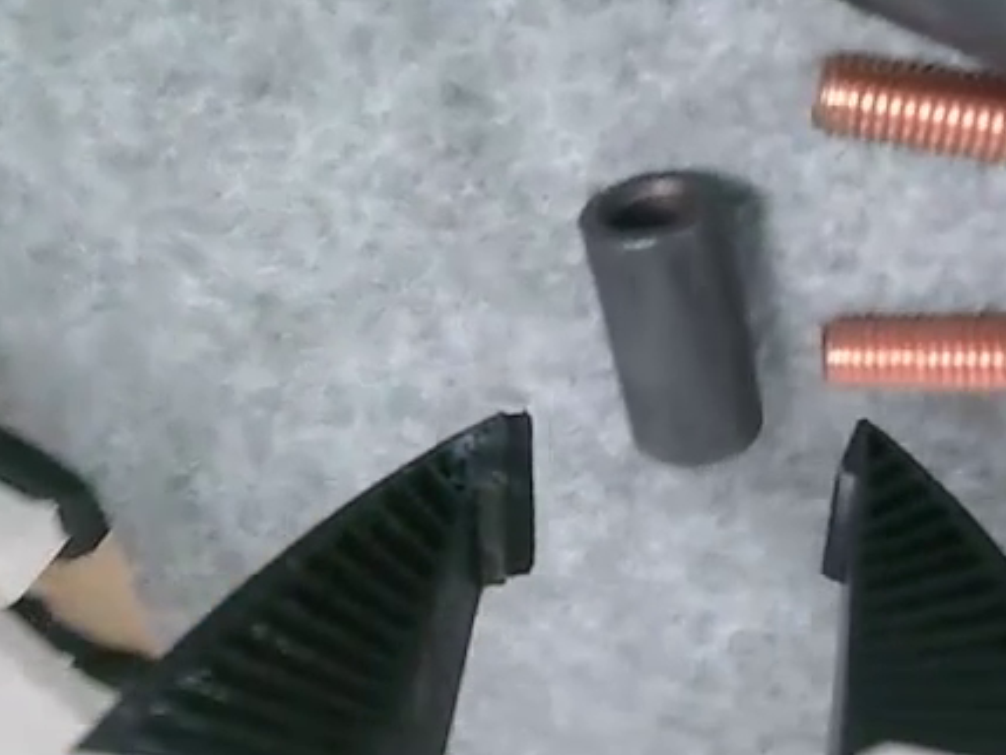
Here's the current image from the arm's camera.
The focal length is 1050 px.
the short dark sleeve at [669, 315] width across (mm)	19
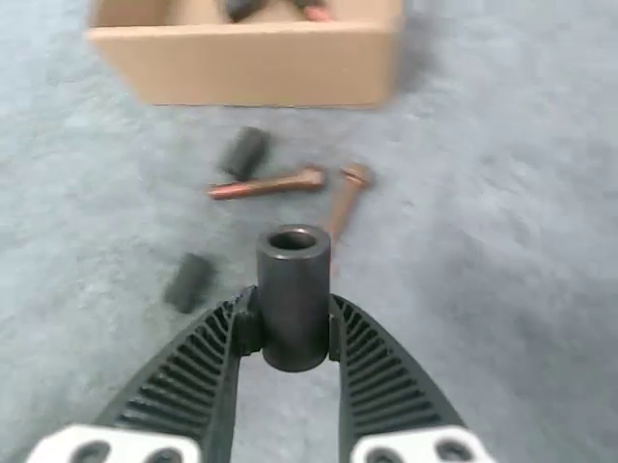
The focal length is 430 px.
the black tubular sleeve at [294, 289] width across (mm)	20
